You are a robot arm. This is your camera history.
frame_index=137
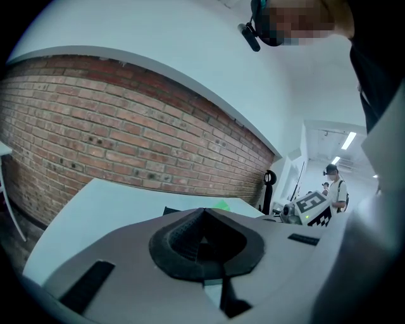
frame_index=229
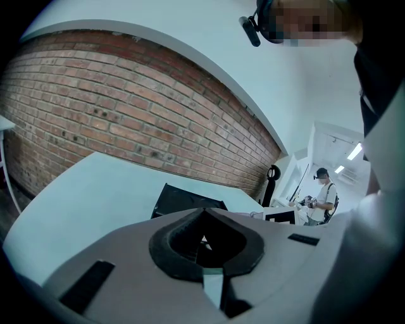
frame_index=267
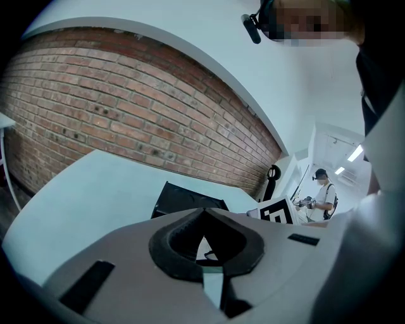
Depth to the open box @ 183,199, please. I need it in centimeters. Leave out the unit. 28.8
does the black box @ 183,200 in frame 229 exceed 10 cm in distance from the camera Yes
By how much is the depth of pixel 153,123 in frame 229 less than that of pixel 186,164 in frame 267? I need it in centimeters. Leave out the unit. 16.9
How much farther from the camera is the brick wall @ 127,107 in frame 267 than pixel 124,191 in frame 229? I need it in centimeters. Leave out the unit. 9.4
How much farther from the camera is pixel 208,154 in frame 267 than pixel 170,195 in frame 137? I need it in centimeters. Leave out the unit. 11.5
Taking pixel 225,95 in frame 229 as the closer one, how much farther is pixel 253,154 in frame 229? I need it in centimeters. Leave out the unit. 33.9
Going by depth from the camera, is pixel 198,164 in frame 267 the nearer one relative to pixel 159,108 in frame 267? No
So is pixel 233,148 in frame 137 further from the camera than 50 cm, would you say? Yes
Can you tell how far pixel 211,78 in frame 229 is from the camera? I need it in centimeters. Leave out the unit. 48.9
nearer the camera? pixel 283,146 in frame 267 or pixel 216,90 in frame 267 pixel 216,90 in frame 267
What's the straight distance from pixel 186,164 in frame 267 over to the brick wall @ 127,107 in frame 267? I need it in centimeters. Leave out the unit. 48.0
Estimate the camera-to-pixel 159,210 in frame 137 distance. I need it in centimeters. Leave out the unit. 39.6
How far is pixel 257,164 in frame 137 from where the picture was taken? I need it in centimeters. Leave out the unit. 105.4
